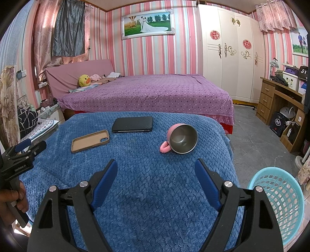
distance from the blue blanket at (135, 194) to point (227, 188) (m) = 0.20
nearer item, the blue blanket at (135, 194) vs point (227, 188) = point (227, 188)
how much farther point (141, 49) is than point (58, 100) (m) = 1.25
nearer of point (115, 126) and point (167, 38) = point (115, 126)
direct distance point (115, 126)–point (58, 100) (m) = 1.43
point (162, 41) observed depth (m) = 2.27
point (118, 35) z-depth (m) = 2.26
